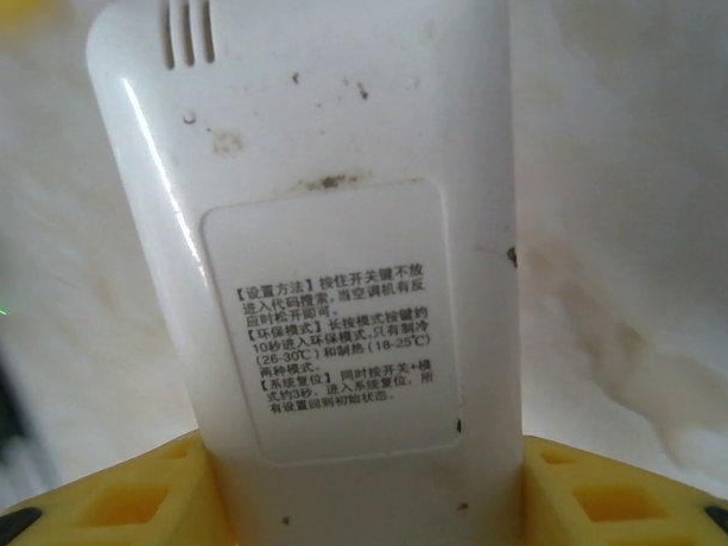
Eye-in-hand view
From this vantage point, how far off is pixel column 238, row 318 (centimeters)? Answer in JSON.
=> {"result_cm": 6.4}
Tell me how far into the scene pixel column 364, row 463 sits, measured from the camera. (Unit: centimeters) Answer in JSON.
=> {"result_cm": 7.0}
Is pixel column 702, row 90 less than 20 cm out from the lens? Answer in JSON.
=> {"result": true}
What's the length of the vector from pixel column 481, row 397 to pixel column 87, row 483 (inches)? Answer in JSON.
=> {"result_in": 2.4}
